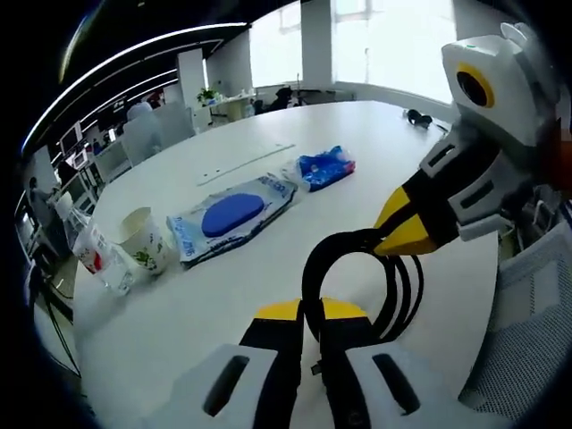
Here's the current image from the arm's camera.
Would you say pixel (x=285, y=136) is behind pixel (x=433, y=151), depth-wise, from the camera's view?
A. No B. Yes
B.
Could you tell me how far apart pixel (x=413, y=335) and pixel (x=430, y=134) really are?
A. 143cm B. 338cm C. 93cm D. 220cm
C.
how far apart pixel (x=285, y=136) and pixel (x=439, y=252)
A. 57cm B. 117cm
A.
